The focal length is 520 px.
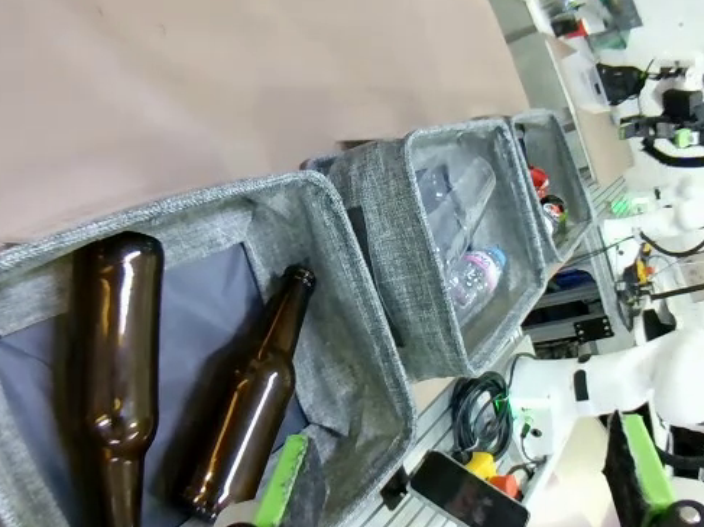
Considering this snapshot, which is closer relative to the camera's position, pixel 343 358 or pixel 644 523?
pixel 644 523

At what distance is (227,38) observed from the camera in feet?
1.425

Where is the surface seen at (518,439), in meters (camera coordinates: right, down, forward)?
(0.307, 0.324, 0.897)

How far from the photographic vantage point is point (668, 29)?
266.2 centimetres

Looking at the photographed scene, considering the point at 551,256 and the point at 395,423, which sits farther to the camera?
the point at 551,256

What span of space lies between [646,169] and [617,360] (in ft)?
8.267

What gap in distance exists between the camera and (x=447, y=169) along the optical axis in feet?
2.104

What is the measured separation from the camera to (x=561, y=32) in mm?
1908

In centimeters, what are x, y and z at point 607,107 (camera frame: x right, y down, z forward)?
(123.4, -77.9, 227.3)

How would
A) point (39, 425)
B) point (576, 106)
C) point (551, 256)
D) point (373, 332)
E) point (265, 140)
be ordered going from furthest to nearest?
point (576, 106) > point (551, 256) > point (265, 140) > point (373, 332) > point (39, 425)

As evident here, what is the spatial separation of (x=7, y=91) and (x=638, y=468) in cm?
37.6

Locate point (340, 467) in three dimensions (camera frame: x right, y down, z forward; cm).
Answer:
(-1.0, 16.0, 39.1)

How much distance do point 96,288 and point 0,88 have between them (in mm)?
155

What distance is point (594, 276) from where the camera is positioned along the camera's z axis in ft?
6.158

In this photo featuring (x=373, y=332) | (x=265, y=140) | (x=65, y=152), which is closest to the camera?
(x=65, y=152)

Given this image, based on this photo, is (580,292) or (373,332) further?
(580,292)

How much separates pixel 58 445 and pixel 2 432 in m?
0.037

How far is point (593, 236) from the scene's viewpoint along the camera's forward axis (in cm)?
184.5

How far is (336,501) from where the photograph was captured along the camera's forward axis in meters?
0.343

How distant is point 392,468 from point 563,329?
2.093 meters

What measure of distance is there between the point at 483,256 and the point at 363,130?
0.219 m

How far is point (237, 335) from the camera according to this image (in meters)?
0.380

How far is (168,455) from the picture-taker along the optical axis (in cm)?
31.9
